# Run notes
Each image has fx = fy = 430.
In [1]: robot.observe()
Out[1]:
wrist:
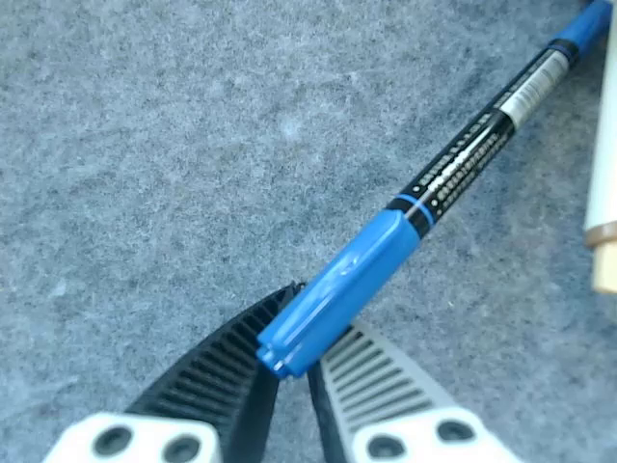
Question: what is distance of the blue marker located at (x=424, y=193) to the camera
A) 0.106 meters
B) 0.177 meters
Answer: A

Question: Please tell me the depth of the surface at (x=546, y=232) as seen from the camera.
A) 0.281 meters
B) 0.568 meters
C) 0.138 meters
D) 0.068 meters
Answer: C

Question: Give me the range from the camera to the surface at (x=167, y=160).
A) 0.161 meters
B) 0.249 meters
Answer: A

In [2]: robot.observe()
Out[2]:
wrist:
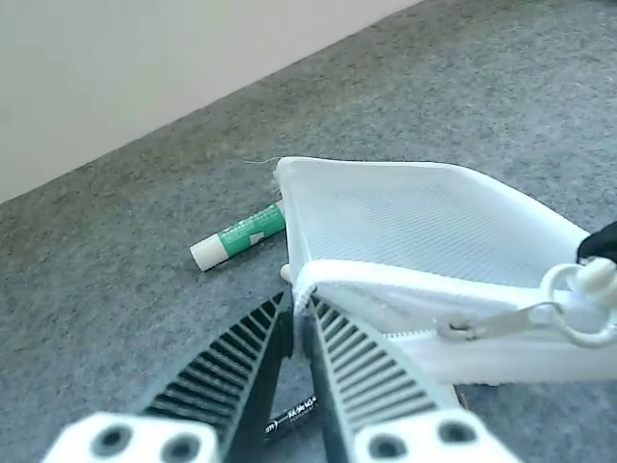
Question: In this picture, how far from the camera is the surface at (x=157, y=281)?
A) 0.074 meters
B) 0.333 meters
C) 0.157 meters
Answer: B

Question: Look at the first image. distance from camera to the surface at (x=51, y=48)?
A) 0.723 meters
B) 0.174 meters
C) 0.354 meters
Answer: B

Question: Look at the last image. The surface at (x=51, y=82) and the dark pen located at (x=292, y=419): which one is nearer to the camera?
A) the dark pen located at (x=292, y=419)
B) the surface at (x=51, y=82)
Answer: A

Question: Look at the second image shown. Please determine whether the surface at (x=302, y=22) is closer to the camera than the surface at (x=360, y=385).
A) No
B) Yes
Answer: A

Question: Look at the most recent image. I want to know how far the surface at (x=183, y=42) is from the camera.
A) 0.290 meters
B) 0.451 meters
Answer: B

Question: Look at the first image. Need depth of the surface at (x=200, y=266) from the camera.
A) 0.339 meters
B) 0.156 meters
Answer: B

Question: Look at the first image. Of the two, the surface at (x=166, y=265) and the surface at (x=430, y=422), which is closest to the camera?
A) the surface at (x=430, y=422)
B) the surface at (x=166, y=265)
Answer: A

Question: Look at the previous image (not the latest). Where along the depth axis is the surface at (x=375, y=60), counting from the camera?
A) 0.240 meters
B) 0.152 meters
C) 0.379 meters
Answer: B

